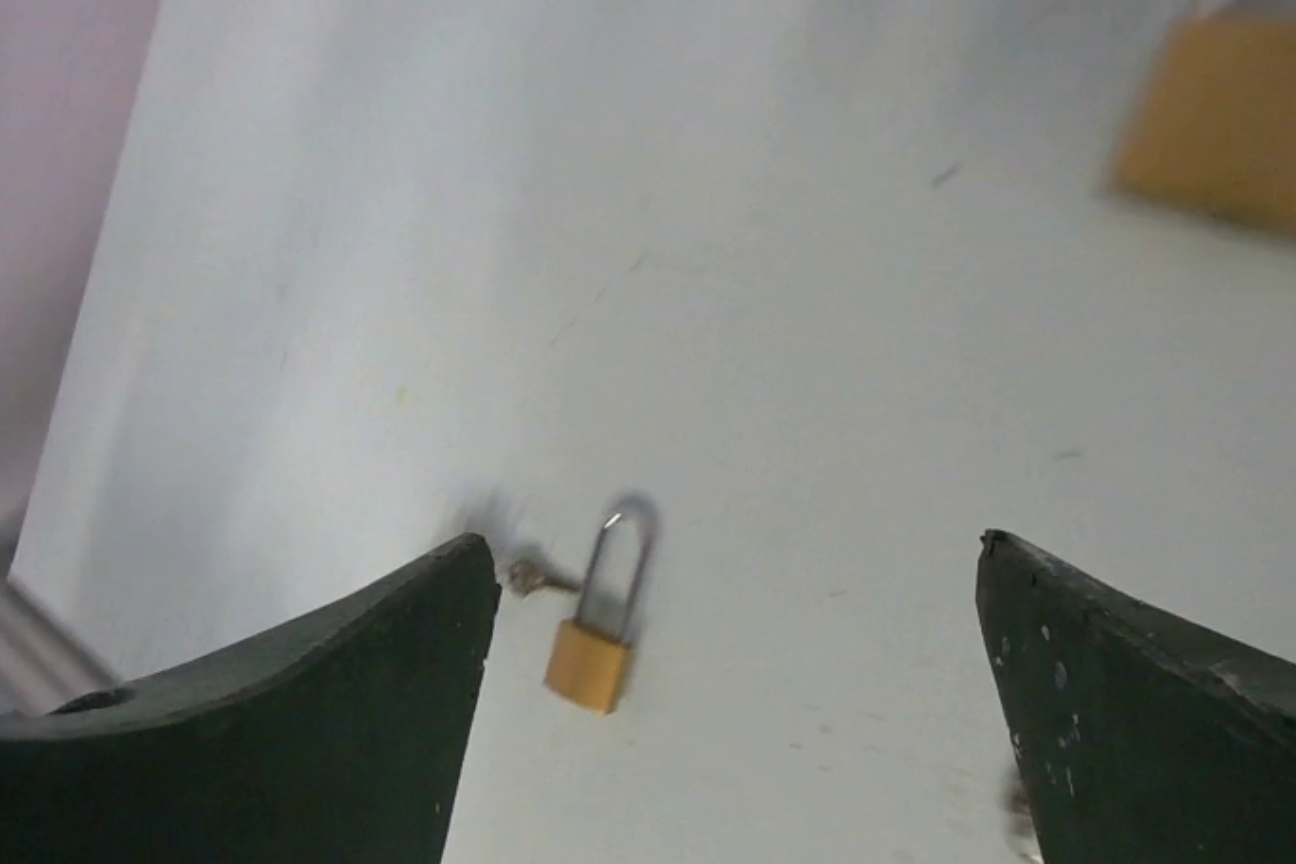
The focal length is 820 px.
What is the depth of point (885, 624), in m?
0.26
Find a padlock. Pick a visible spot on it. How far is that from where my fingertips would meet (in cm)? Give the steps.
Where the fingertips would meet: at (735, 552), depth: about 14.9 cm
Padlock: at (588, 662), depth: about 29.8 cm
Forward = object depth - fingertip depth = 29.8 - 14.9 = 14.9 cm
Right of the fingertips: about -5.4 cm
Down from the fingertips: about 5.7 cm
Straight-line distance = sqrt(forward^2 + right^2 + down^2) = sqrt(14.9^2 + (-5.4)^2 + 5.7^2) = 16.8 cm
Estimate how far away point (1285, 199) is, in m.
0.21
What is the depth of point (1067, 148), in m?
0.24
